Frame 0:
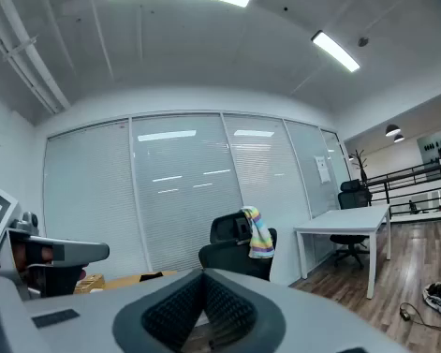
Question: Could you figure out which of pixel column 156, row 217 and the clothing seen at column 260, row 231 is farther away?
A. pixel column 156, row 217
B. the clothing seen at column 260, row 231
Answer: A.

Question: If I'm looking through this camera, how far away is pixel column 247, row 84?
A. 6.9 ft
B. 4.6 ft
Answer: A.

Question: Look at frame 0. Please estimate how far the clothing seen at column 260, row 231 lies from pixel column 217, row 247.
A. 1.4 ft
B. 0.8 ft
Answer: B.

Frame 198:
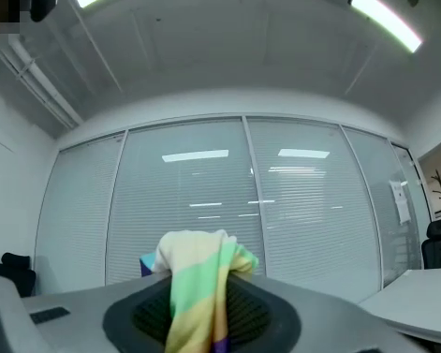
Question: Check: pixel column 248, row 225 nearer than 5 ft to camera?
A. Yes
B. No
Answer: A.

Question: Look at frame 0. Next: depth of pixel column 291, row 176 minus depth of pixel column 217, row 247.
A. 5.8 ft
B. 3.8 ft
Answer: B.

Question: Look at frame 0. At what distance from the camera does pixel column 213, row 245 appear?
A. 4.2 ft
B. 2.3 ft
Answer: B.

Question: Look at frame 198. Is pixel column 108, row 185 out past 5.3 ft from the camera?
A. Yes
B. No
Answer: B.

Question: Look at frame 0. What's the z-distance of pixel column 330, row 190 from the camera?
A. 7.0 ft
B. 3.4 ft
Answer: A.

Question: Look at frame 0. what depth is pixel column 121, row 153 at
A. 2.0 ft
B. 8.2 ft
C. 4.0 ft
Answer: C.

